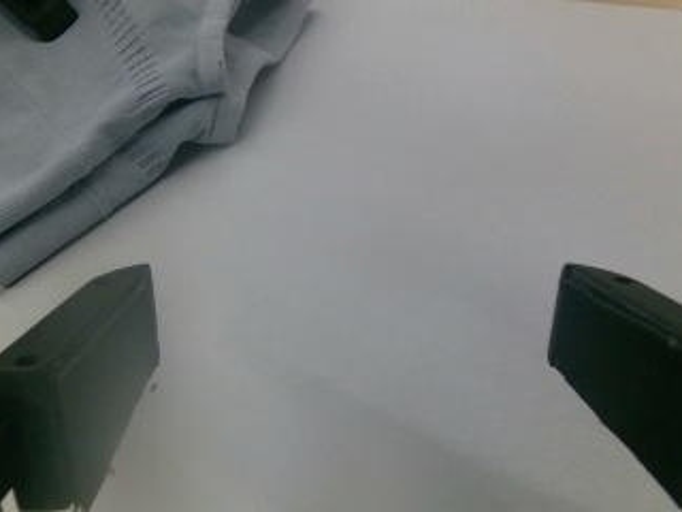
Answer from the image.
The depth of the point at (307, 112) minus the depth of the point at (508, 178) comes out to 5.4 cm.
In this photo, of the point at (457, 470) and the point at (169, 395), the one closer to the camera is the point at (457, 470).
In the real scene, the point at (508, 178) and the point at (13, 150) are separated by 23.0 cm, point to point.
